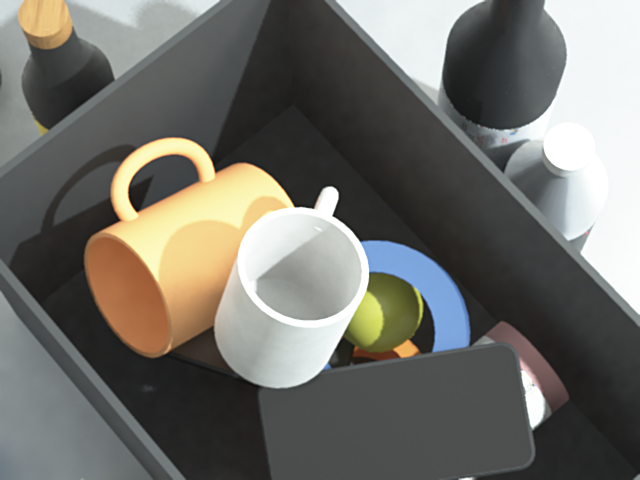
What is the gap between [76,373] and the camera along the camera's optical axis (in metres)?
0.976

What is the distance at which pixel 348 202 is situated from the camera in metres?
1.158

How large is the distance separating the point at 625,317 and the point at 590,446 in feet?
0.699

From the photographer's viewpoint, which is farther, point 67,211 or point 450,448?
point 67,211

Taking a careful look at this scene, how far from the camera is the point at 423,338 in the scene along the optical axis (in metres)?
1.125

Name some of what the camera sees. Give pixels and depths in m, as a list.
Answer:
- phone (402,419): 0.962 m

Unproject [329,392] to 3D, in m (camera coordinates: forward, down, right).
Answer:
(0.967, 0.093, 0.006)

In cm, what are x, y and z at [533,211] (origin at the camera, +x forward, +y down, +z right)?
(92.4, -1.7, 12.4)

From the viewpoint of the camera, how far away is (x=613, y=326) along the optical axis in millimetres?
937

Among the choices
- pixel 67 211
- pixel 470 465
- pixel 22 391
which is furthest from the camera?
pixel 22 391

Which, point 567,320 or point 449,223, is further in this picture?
point 449,223

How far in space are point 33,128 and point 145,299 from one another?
229 millimetres

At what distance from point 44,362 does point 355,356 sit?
22.0 cm

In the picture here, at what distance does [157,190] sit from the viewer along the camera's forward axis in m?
1.126

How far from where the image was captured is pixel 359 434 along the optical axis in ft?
3.161

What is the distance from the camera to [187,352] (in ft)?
3.390

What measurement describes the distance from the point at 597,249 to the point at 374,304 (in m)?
0.217

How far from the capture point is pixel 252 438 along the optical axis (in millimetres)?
1102
